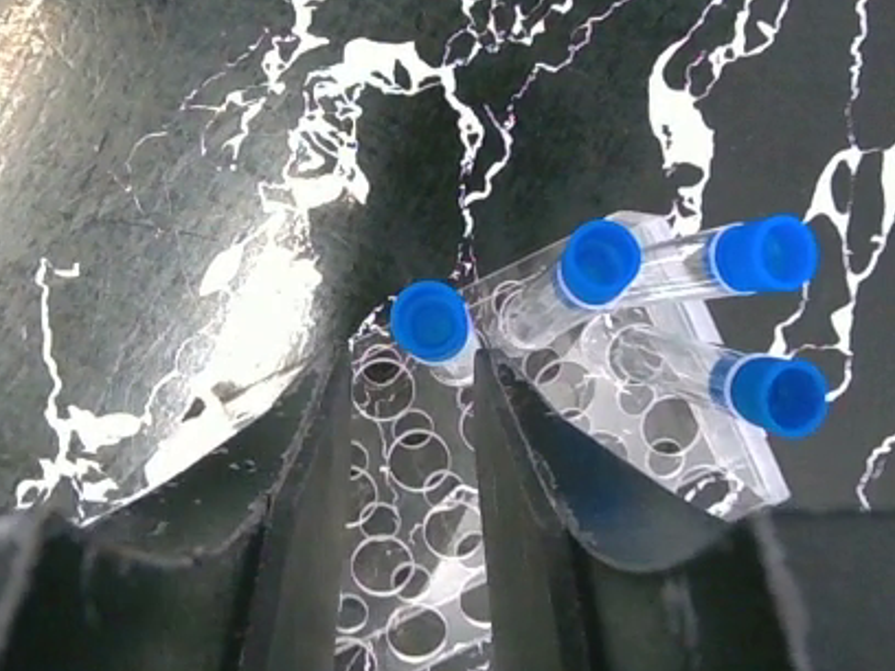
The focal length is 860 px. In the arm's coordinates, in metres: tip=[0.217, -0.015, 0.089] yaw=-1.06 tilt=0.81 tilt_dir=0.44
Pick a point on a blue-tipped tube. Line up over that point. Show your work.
Blue-tipped tube: at (760, 255)
Spot straight below the gripper: (410, 364)
Gap right in the picture ≈ 0.057 m
Gap up in the picture ≈ 0.018 m
Picture right, in the arm's axes = (cos(yaw), sin(yaw)) = (cos(-1.06), sin(-1.06)) = (0.489, -0.872)
Picture up, in the arm's axes = (-sin(yaw), cos(yaw)) = (0.872, 0.489)
Move = gap right × picture right + gap up × picture up = 0.057 × (0.489, -0.872) + 0.018 × (0.872, 0.489) = (0.044, -0.041) m
Target = tip + move = (0.217, -0.015) + (0.044, -0.041) = (0.261, -0.056) m
Distance to move = √(0.044² + (-0.041)²) = 0.060 m
Lined up before the move (within 0.02 m)? 0.060 ≥ 0.02, so no
